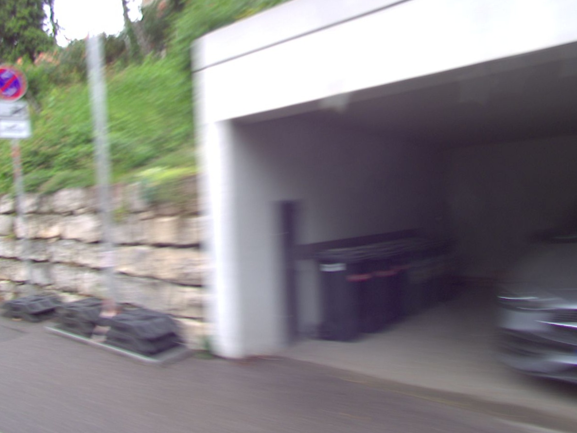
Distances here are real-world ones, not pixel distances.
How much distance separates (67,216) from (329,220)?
11.3 feet

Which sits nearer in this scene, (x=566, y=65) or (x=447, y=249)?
(x=566, y=65)

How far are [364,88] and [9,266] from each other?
20.4 feet

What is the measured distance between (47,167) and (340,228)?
5302 millimetres

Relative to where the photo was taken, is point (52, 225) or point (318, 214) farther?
point (52, 225)

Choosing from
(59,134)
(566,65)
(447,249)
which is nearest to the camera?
(566,65)

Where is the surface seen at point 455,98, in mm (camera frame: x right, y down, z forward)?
(1695, -1172, 5100)

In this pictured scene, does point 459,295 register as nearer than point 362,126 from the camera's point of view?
No

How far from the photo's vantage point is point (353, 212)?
19.4 feet

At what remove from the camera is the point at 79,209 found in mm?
6125

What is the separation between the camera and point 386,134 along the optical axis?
6726 mm

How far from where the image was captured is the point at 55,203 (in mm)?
6545

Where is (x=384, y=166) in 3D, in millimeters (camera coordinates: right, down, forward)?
(1277, -649, 6623)

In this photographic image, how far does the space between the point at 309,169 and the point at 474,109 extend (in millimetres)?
2053

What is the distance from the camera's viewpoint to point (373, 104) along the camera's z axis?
5.22 metres

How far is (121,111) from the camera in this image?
675cm

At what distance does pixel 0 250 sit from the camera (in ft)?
24.7

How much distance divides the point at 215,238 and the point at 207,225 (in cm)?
26

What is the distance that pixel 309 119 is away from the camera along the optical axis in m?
5.21

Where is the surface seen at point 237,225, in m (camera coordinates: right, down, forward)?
(-0.46, 0.07, 4.29)

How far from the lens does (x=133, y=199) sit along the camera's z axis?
17.5 feet

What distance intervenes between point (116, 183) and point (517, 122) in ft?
17.4

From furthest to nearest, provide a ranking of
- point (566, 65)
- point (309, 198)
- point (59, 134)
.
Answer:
point (59, 134), point (309, 198), point (566, 65)
